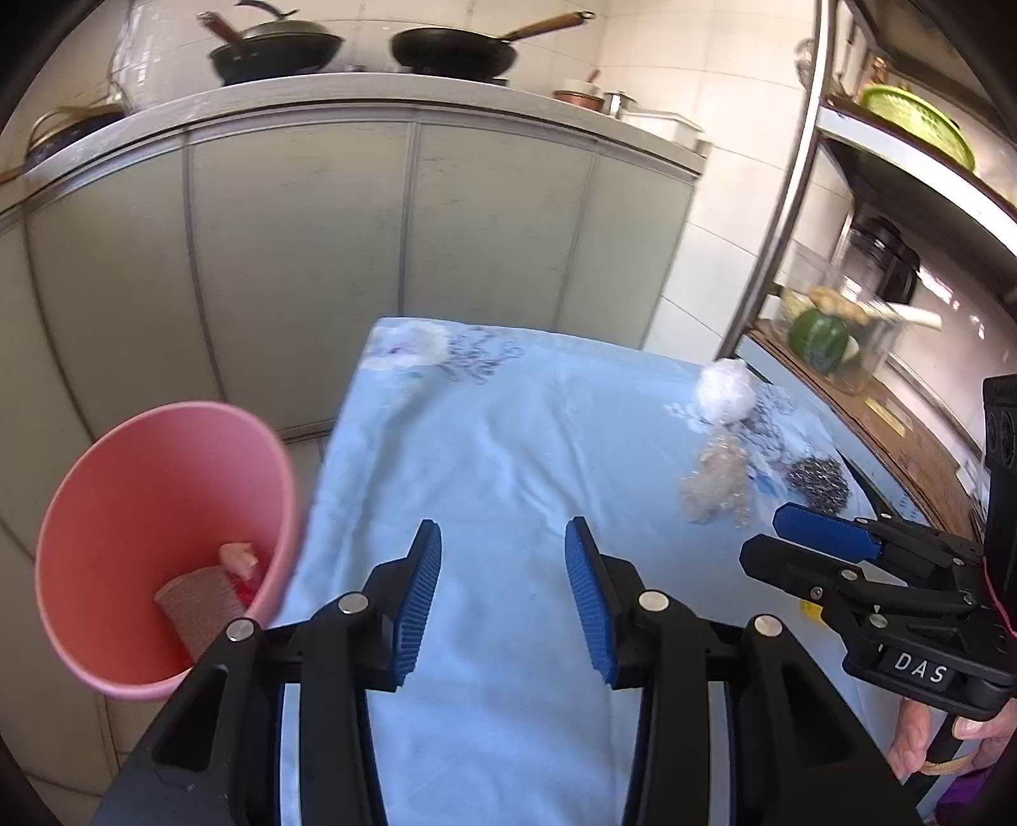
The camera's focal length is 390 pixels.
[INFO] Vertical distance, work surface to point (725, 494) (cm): 2.9
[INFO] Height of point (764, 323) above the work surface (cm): 5.6
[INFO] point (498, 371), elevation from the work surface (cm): 0.0
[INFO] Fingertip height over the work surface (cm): 7.8
